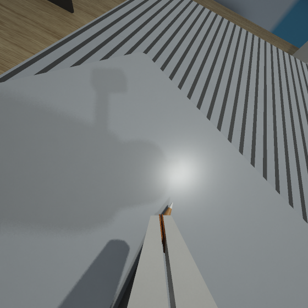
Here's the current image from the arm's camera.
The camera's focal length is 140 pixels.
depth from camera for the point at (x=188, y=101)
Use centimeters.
~25.4 centimeters
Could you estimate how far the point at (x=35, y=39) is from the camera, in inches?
~50.4 inches
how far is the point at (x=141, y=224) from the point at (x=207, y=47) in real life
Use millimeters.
~429 millimeters
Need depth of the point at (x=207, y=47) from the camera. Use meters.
~0.358 meters
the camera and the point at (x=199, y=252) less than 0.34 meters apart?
Yes
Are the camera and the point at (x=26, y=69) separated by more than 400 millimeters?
No
